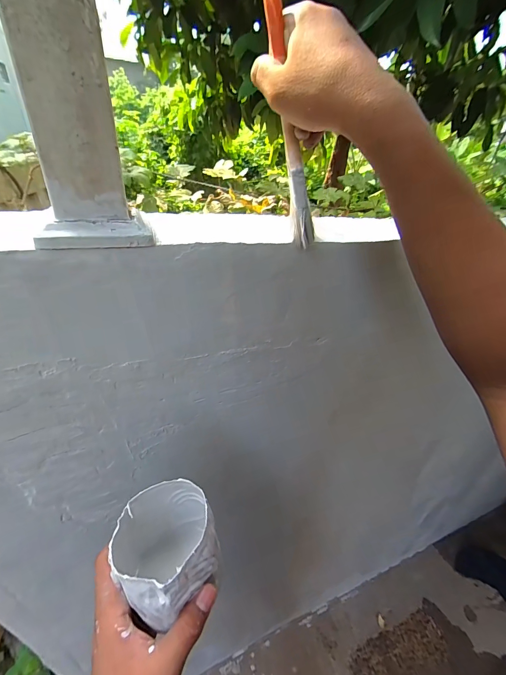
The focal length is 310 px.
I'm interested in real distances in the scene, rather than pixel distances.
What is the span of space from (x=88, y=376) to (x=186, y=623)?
24.4cm

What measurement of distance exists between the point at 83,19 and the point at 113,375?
0.995ft

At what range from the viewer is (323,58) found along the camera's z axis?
8.33 inches

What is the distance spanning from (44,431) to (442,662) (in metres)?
1.72

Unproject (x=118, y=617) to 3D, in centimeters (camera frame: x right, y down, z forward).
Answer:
(-11.1, 23.3, 27.0)

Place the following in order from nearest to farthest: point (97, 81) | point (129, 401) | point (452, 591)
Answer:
point (97, 81) → point (129, 401) → point (452, 591)

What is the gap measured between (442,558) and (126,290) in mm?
1942

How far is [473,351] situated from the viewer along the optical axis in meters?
0.25

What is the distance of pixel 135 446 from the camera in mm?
438

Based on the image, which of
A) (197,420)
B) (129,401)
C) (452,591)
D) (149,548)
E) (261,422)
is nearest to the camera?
(149,548)

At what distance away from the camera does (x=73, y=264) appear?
28.2cm

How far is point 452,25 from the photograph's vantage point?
4.562 ft

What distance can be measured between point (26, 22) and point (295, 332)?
0.36 metres

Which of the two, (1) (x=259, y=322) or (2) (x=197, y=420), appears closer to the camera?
(1) (x=259, y=322)

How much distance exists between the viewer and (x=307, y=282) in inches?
15.35

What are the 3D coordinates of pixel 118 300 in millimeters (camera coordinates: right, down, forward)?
(-133, -38, 316)

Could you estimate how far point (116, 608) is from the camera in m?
0.27

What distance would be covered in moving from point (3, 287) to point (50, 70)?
0.17m

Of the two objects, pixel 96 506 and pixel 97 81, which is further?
pixel 96 506

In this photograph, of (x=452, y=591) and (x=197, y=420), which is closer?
(x=197, y=420)

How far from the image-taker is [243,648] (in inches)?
47.25

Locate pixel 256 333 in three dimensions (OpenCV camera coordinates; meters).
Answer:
(0.006, -0.007, 0.408)

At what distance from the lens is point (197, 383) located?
0.42 metres
